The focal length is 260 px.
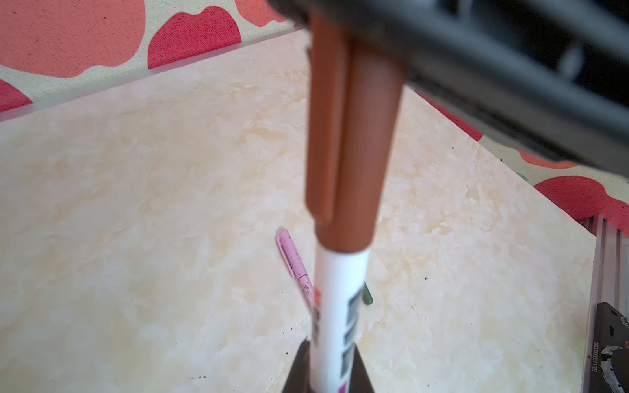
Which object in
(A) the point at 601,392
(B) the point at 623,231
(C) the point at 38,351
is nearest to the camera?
(C) the point at 38,351

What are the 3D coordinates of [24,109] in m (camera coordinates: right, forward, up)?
(-0.364, 0.352, 0.102)

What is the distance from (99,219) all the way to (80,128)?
0.13 m

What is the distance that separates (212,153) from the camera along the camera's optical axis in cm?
36.9

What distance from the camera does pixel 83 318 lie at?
0.24 metres

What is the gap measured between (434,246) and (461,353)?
12.8cm

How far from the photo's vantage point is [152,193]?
0.32 metres

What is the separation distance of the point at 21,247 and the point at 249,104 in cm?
30.6

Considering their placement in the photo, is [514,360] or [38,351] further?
[514,360]

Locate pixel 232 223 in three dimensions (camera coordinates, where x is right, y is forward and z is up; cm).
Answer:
(-9.8, 32.4, -3.0)

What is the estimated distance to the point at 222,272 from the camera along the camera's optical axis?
0.29 metres

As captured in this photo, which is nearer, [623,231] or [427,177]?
[427,177]

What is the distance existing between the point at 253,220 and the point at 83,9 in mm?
329

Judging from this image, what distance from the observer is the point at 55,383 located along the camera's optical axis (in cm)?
22.0

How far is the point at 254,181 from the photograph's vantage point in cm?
36.1

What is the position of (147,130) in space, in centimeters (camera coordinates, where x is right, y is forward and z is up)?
(-22.0, 36.4, 8.1)

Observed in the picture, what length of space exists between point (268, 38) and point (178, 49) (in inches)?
7.16

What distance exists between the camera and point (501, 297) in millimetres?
357

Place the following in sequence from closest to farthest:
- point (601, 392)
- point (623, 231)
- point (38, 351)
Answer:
point (38, 351) → point (601, 392) → point (623, 231)

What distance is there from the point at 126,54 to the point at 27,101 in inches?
5.27

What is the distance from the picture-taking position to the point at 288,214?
34.8cm

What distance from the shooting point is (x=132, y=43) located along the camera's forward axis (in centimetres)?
41.2

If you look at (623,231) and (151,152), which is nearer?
(151,152)
